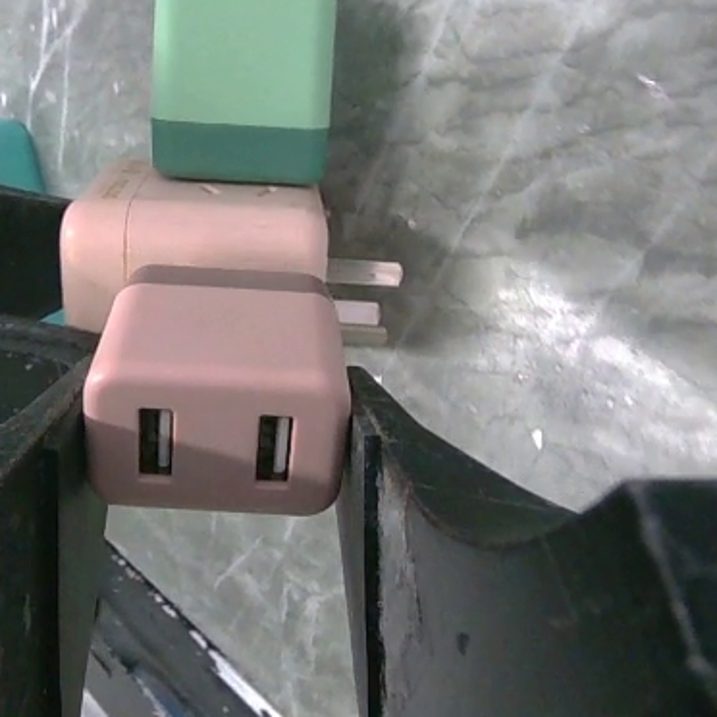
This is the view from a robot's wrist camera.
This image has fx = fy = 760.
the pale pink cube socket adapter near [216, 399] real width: 3.9 cm
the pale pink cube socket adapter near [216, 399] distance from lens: 11.2 cm
